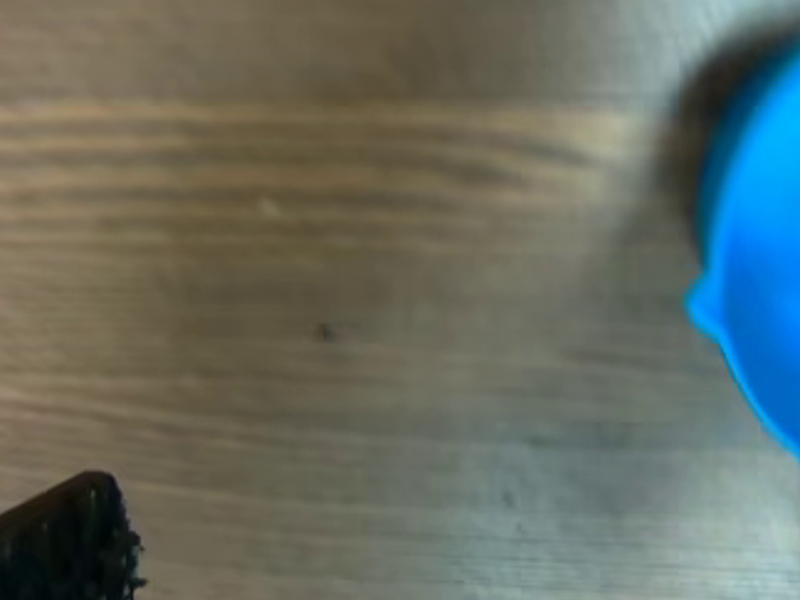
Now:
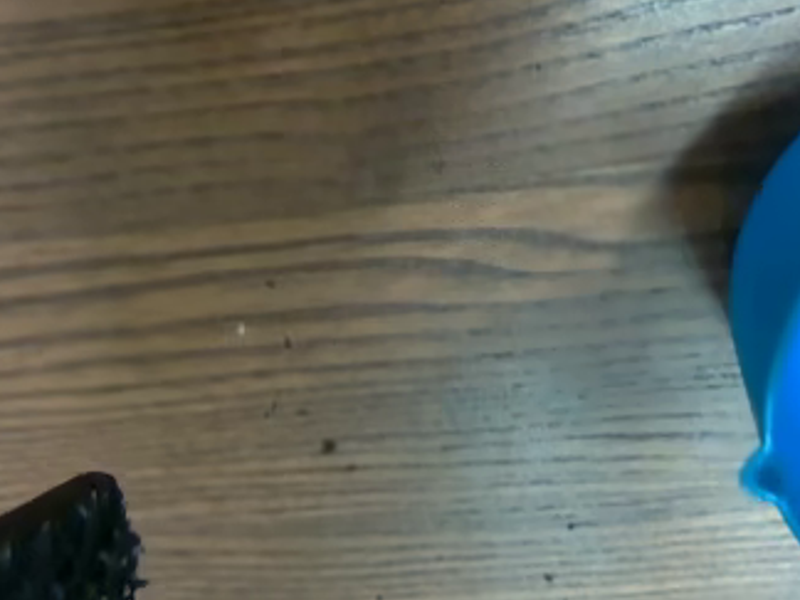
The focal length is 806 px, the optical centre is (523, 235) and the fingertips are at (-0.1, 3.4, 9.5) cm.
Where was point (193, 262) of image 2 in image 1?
[238, 135]
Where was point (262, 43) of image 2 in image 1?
out of view
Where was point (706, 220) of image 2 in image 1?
[686, 149]
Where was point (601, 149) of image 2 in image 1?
[601, 70]
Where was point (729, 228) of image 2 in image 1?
[702, 159]
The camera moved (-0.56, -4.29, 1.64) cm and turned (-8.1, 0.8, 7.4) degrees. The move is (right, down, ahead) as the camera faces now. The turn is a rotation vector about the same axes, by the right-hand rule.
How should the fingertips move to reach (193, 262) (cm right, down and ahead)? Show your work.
Same point in image 1: (238, 135)
Lens distortion: small
Without the rotation = (238, 135) rotated by (8.1, -0.8, -7.4) degrees = (200, 56)
Parallax in y = 56 - 262 = -206 px
Pixels from centre = 56 - 235 = -179 px
Depth = (focal length * move down - pixels from centre * move ahead) / parallax = (806 * (-4.29) - (-179) * 1.64) / (-206) = (-3457.74 - (-293.56)) / (-206) = -3164.18 / (-206) = 15.4 cm
Right of the camera = (x - centre x) * depth / focal length = (193 - 523) * 15.4 / 806 = -6.3 cm
Down from the camera = (y - centre y) * depth / focal length = (262 - 235) * 15.4 / 806 = 0.5 cm
Offset = (right, down, depth) - fingertips = (-6.3, 0.5, 15.4) - (-0.1, 3.4, 9.5) = (-6.2, -2.9, 5.9) cm
Between the fingers? no
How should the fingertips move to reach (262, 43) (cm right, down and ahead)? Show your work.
Same point in image 1: out of view, so can't triangulate
Estimated depth ~ 13.6 cm
Right of the camera = (x - centre x) * depth / focal length = (262 - 523) * 13.6 / 806 = -4.4 cm
Down from the camera = (y - centre y) * depth / focal length = (43 - 235) * 13.6 / 806 = -3.2 cm
Offset = (right, down, depth) - fingertips = (-4.4, -3.2, 13.6) - (-0.1, 3.4, 9.5) = (-4.3, -6.6, 4.1) cm
Between the fingers? no
